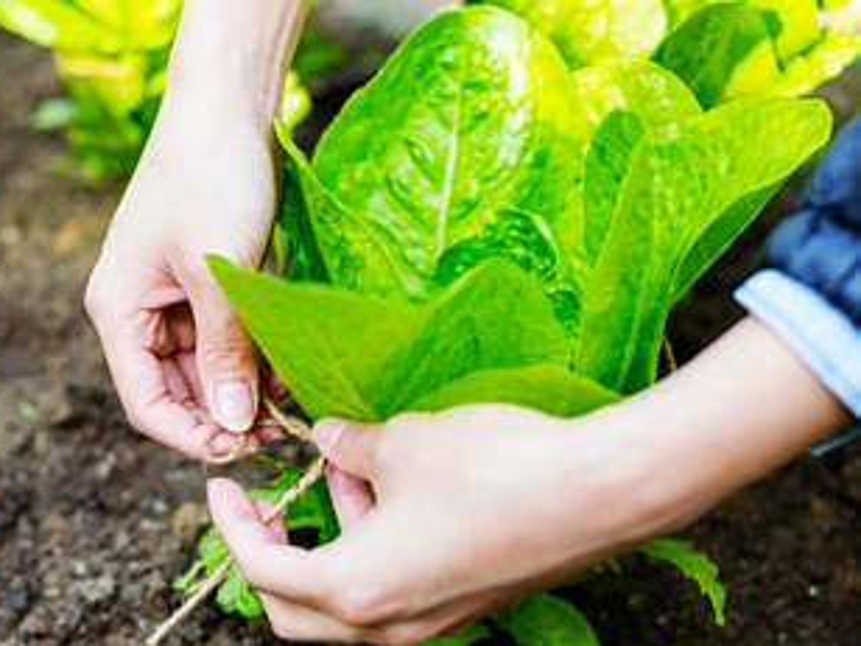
depth of the green lettuce leaf @ (392, 336)	31.6 inches
distance camera to the spot at pixel (823, 12)	38.7 inches
additional distance the spot at pixel (107, 501) beyond the spot at pixel (501, 401)	12.5 inches
depth of the spot at pixel (501, 331)	32.2 inches
the green lettuce leaf @ (392, 336) to the spot at pixel (107, 501) dist	14.3 inches
